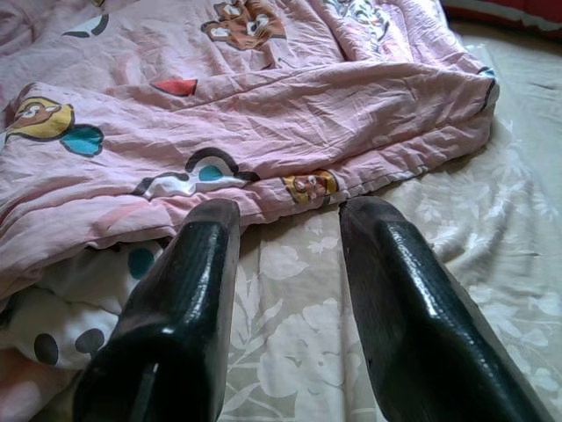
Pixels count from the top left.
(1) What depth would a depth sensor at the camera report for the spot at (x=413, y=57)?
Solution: I'd estimate 68.6 cm.
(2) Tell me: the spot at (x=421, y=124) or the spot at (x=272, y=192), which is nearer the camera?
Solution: The spot at (x=272, y=192), by the look of it.
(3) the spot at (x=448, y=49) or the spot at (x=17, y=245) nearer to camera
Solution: The spot at (x=17, y=245), by the look of it.
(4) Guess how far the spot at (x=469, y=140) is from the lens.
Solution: It's about 53.1 cm away.
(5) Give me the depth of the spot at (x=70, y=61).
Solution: About 50.2 cm.
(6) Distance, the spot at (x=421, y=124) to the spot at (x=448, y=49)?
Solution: The distance is about 26.2 cm.
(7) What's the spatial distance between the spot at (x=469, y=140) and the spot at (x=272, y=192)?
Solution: Roughly 33.8 cm.
